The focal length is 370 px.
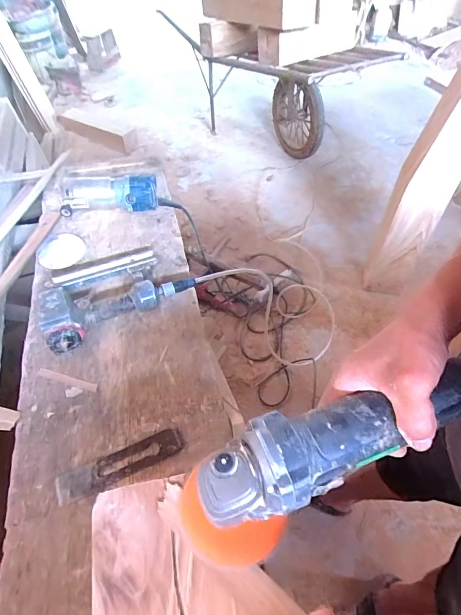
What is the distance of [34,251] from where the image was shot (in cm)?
76.0

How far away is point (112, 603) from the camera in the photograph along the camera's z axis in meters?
0.308

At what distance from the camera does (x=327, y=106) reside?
2.382 m

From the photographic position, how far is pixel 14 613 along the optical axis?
422 millimetres

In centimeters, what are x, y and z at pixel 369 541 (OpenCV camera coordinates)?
(39.8, 66.7, 105.3)

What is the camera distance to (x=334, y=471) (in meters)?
0.289

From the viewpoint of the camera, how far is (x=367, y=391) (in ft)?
1.047

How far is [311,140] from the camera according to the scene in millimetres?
2020

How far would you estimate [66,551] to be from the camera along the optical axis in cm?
45.6

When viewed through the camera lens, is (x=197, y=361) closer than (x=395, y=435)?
No

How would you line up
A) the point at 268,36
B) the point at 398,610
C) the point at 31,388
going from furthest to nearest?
the point at 268,36 > the point at 398,610 > the point at 31,388

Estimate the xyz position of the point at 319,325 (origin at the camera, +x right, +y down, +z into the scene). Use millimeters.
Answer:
(364, 75, 1509)

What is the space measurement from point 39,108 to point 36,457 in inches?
99.50

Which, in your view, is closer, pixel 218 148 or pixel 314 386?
pixel 314 386

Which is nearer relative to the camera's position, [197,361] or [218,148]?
[197,361]

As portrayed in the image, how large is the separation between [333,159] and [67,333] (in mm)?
2051

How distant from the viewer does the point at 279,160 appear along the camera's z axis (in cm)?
220.6

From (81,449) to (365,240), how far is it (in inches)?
64.96

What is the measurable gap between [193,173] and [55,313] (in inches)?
65.58

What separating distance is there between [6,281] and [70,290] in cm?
13.4

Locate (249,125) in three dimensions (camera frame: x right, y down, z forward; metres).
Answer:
(0.125, -1.175, 2.386)

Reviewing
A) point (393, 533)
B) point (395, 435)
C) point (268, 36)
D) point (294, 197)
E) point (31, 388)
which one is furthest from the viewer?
point (294, 197)

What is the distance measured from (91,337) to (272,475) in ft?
1.554
